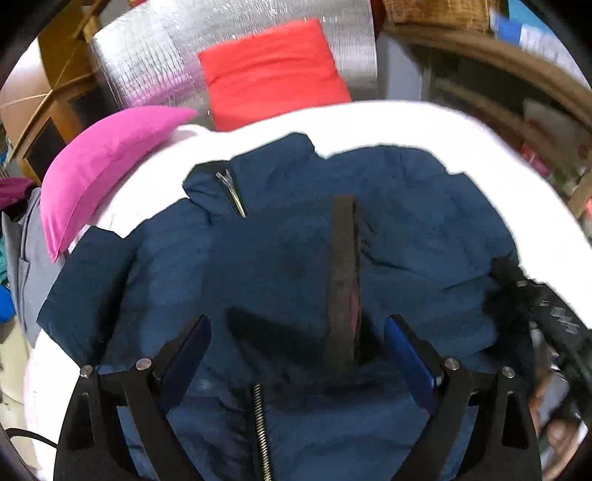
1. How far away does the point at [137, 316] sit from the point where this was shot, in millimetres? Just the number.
209
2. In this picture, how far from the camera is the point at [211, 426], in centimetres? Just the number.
12.1
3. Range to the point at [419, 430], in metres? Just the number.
0.094
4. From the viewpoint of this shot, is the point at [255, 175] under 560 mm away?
yes
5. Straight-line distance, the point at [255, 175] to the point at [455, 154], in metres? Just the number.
0.287
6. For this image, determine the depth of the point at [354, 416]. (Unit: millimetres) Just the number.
109
